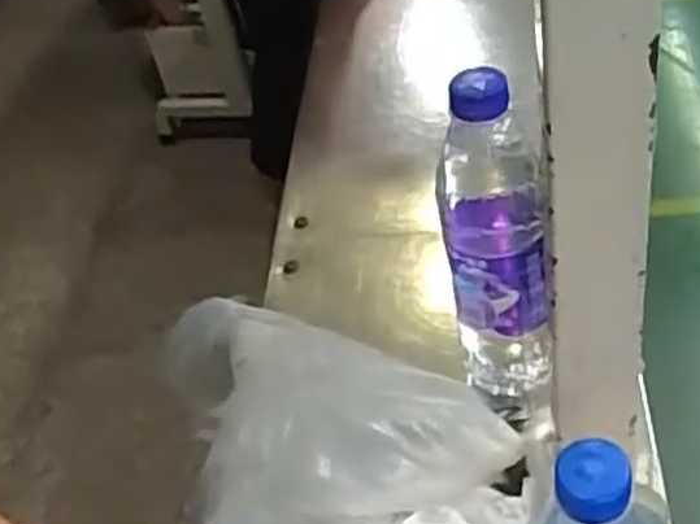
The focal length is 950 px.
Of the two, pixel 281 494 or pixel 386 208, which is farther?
pixel 386 208

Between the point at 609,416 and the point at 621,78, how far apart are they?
19.5cm

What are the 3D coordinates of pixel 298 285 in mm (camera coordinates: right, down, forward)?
(-48, 23, 936)

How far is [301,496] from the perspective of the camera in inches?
21.48

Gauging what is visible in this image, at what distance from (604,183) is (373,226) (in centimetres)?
54.9

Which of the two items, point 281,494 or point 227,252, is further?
point 227,252

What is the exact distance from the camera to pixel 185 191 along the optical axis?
75.61 inches

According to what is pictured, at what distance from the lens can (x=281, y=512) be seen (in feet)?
1.83

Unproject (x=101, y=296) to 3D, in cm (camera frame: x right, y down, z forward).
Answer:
(-43.9, 6.0, 179.9)

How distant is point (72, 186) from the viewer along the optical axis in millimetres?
2126

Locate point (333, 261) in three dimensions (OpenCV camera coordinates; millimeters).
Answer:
(-14, -1, 915)

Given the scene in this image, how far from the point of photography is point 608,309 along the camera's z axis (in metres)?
0.39

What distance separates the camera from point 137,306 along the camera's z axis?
5.788 feet

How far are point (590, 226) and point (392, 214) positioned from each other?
51.4 cm

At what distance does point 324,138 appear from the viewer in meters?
1.12

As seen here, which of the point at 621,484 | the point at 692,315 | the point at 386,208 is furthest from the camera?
the point at 386,208

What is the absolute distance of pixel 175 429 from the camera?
145.7cm

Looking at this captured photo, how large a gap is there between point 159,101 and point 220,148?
7.43 inches

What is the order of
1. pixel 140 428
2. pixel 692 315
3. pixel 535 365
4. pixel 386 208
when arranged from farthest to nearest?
pixel 140 428
pixel 386 208
pixel 692 315
pixel 535 365

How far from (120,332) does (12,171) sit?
2.202 ft

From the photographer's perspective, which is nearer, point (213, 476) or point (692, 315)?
point (213, 476)

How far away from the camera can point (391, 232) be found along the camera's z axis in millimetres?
881
